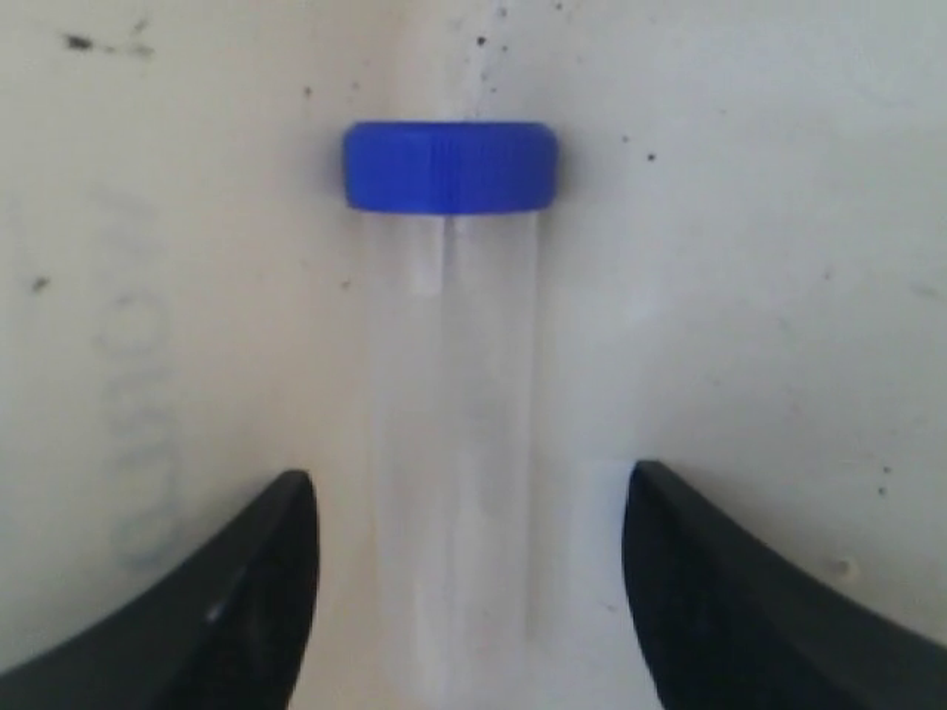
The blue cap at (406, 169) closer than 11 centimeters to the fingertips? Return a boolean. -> true
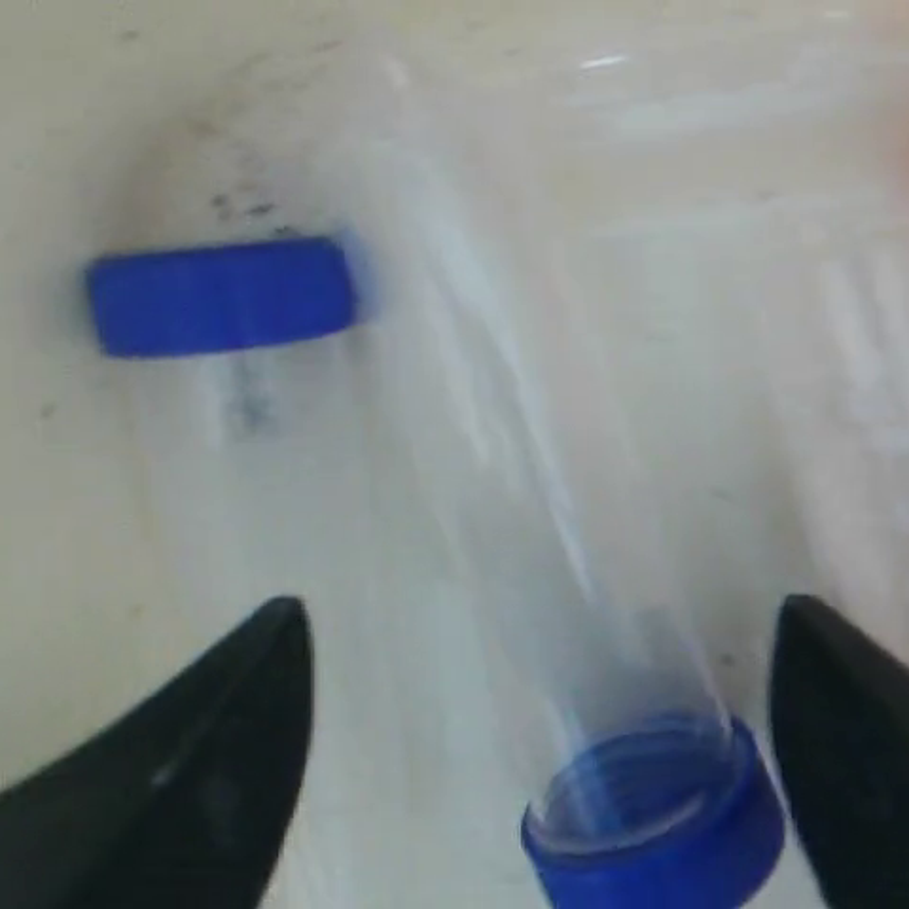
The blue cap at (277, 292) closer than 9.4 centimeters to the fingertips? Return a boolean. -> true
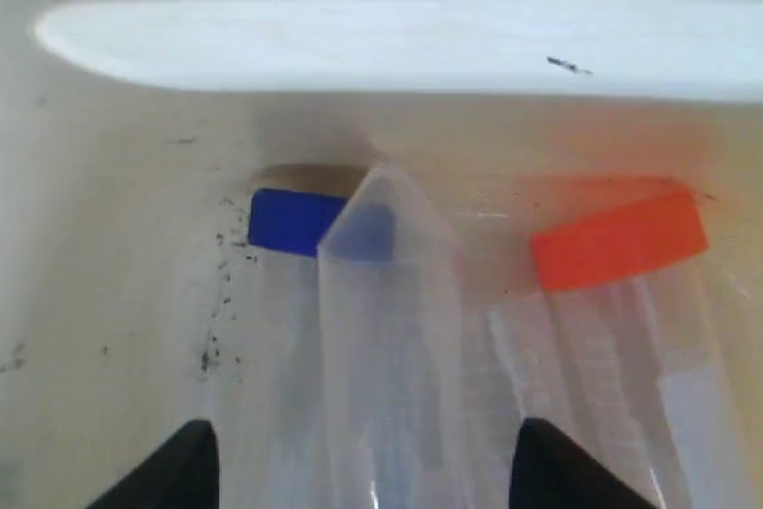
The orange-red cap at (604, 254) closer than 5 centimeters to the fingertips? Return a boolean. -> false
